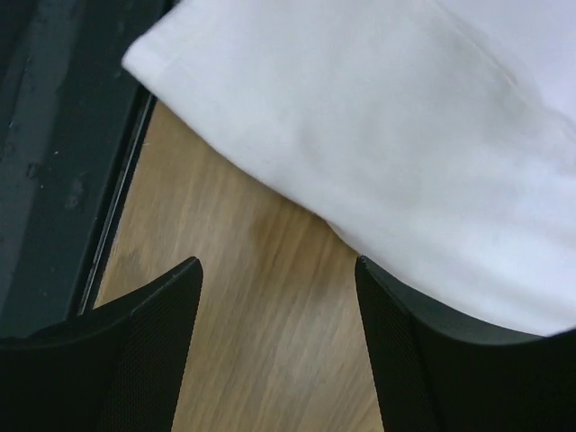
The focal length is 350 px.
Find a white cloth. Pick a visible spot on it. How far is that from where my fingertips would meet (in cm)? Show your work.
Where the fingertips would meet: at (276, 264), depth ≈ 14.9 cm
White cloth: at (376, 112), depth ≈ 18.5 cm
Forward = object depth − fingertip depth = 18.5 − 14.9 = 3.6 cm
Right of the fingertips ≈ 5.1 cm
Down from the fingertips ≈ -7.5 cm
Distance = √(forward² + right² + down²) = √(3.6² + 5.1² + (-7.5)²) = 9.8 cm
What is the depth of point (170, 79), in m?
0.184
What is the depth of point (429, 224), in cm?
19.0
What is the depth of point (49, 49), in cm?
19.0
